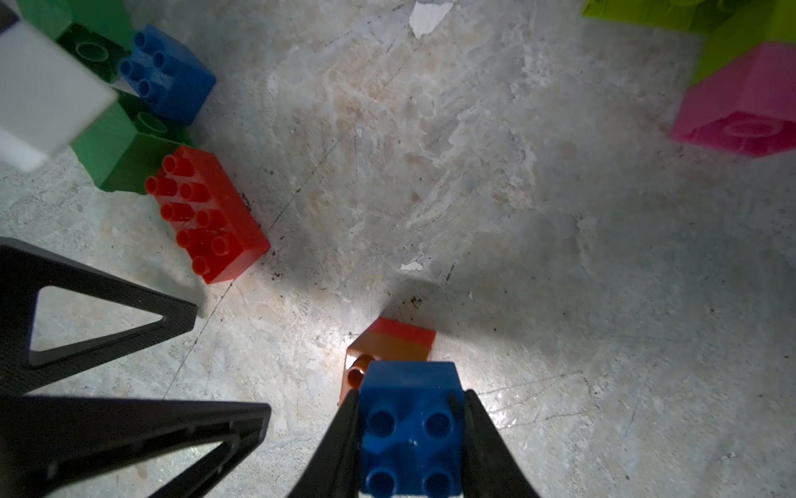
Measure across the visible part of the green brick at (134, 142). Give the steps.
True span ≈ 4.4 cm
Opposite edges: (96, 184), (157, 118)
Apparent span = √((157 − 96)² + (184 − 118)²) = 90 px
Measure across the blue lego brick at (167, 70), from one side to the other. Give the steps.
True span ≈ 3.7 cm
Opposite edges: (147, 104), (183, 45)
Apparent span = √((183 − 147)² + (104 − 45)²) = 69 px
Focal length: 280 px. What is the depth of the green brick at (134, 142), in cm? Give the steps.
Depth = focal length × true span / apparent span = 280 × 4.4 / 90 = 13.7 cm
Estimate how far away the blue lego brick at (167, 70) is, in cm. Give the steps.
Depth = focal length × true span / apparent span = 280 × 3.7 / 69 = 15.0 cm
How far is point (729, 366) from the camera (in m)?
0.121
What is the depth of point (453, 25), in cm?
13.6
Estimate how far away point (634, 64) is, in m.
0.122
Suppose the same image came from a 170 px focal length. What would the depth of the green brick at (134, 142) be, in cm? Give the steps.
Depth = focal length × true span / apparent span = 170 × 4.4 / 90 = 8.3 cm
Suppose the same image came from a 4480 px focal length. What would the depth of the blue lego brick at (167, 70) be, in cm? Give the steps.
Depth = focal length × true span / apparent span = 4480 × 3.7 / 69 = 240.2 cm
